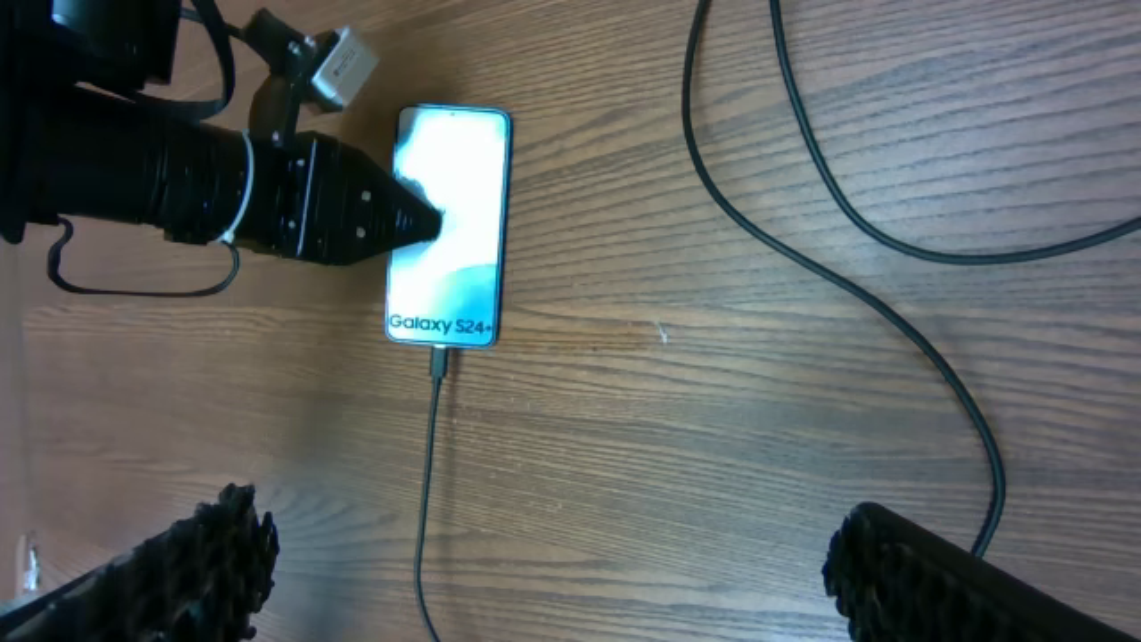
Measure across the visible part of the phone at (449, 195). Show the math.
True span ~ 16.1 cm
Endpoints: (441, 344), (455, 105)
Apparent span = sqrt((455 - 441)**2 + (344 - 105)**2) = 239 px
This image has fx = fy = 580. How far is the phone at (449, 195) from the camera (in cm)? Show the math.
Distance = focal length * true span / apparent span = 580 * 16.1 / 239 = 39.1 cm
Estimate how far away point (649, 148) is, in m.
0.34
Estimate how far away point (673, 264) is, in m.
0.34
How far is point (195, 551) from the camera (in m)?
0.07
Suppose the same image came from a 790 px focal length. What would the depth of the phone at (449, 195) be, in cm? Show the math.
Distance = focal length * true span / apparent span = 790 * 16.1 / 239 = 53.2 cm
